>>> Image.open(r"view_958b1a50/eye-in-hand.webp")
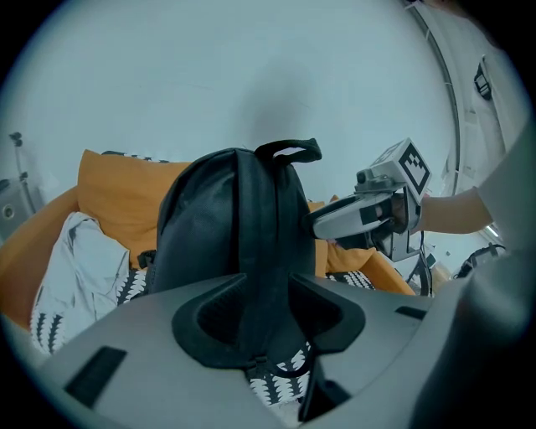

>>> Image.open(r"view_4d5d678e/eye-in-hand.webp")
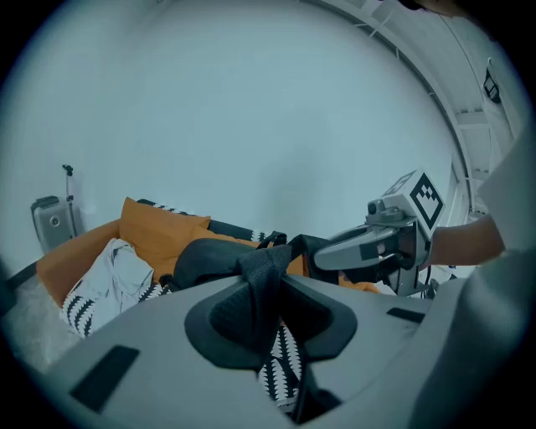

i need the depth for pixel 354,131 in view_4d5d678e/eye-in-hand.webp 65.7 cm
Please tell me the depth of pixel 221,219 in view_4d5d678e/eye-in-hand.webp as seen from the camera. 72.1 cm
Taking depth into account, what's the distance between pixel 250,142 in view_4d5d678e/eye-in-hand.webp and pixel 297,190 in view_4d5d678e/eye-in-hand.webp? 37.8 cm
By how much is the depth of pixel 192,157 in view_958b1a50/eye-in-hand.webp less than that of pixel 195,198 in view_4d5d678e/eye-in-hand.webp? 24.0 cm
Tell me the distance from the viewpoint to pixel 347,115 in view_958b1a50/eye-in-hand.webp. 46.2 cm
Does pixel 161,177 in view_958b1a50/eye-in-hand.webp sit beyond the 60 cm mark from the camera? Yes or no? no
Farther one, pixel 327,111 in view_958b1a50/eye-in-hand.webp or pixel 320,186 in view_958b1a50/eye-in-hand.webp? pixel 320,186 in view_958b1a50/eye-in-hand.webp
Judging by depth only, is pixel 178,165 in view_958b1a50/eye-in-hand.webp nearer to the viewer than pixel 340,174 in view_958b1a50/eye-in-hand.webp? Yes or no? yes
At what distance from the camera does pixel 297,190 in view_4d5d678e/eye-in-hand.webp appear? 71.8 cm
